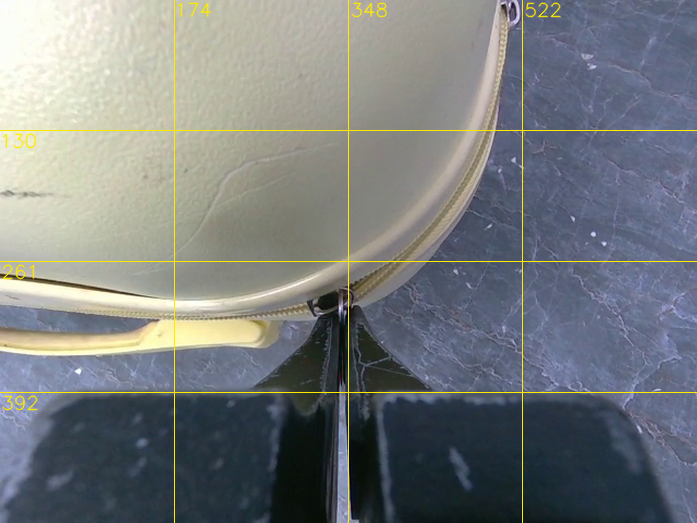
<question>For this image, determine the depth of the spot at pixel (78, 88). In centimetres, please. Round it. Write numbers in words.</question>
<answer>seven centimetres</answer>
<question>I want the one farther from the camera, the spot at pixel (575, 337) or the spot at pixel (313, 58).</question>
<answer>the spot at pixel (575, 337)</answer>
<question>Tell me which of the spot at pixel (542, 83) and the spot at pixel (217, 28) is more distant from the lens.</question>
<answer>the spot at pixel (542, 83)</answer>
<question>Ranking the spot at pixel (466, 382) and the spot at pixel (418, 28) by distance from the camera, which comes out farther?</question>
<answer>the spot at pixel (466, 382)</answer>
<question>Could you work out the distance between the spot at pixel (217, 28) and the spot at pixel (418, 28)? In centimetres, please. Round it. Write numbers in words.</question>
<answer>three centimetres</answer>
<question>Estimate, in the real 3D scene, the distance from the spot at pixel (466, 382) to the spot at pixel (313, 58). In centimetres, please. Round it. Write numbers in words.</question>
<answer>twenty centimetres</answer>
